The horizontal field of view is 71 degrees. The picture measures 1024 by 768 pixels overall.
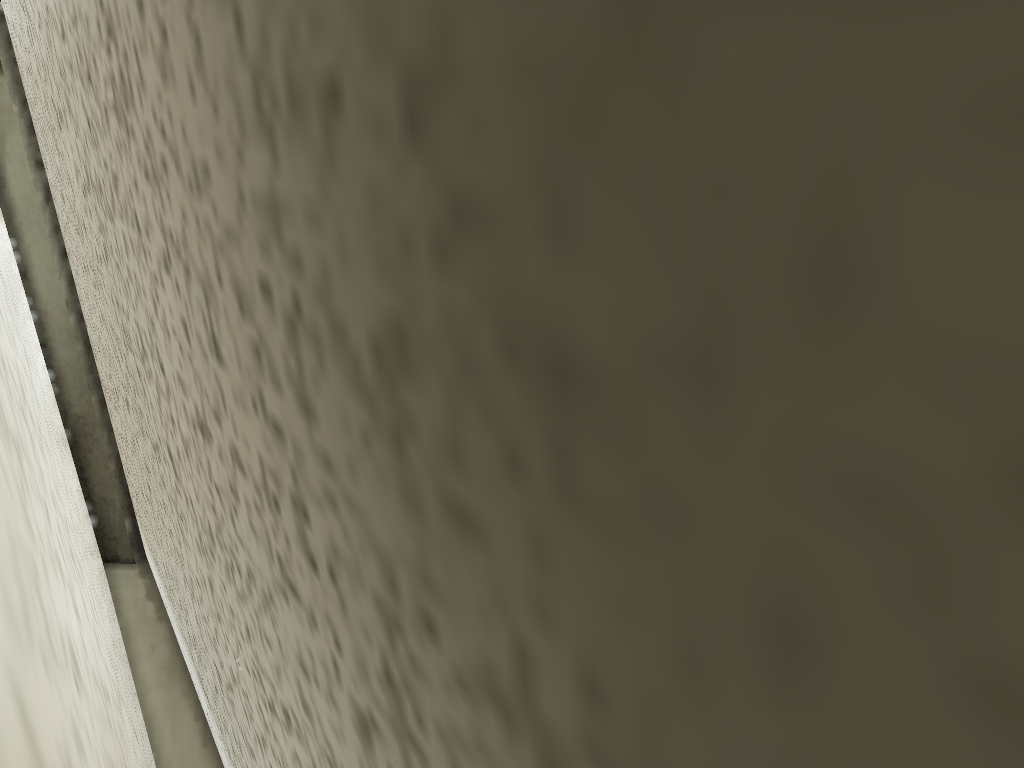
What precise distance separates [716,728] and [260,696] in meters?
0.967

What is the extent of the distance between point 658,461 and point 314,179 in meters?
0.248

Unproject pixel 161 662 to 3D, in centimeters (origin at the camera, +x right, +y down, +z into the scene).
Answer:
(-119.2, 94.8, 244.9)

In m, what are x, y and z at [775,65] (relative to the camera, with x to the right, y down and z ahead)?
(0.051, -0.061, 0.139)

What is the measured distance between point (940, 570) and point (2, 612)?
0.859 ft

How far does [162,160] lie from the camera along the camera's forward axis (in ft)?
2.229

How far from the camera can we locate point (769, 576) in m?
0.171

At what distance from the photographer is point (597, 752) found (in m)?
0.258

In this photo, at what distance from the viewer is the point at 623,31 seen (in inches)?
6.64

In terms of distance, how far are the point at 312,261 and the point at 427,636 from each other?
0.210 m

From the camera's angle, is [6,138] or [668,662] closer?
[668,662]

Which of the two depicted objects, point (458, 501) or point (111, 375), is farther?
point (111, 375)

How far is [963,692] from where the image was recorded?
0.449 feet

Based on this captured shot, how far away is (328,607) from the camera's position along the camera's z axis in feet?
1.795

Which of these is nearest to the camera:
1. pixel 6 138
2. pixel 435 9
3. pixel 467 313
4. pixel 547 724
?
pixel 435 9

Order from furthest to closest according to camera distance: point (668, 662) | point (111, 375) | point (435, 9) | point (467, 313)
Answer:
point (111, 375), point (467, 313), point (435, 9), point (668, 662)

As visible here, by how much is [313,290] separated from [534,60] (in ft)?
0.778

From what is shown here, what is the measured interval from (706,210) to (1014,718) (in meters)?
0.114

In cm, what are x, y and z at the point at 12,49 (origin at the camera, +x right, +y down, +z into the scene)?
(-164.9, -110.4, 237.6)

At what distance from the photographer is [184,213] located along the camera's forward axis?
0.652 m

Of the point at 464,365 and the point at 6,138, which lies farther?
the point at 6,138

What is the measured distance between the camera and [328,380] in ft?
1.366

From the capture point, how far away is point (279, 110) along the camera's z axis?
378 mm
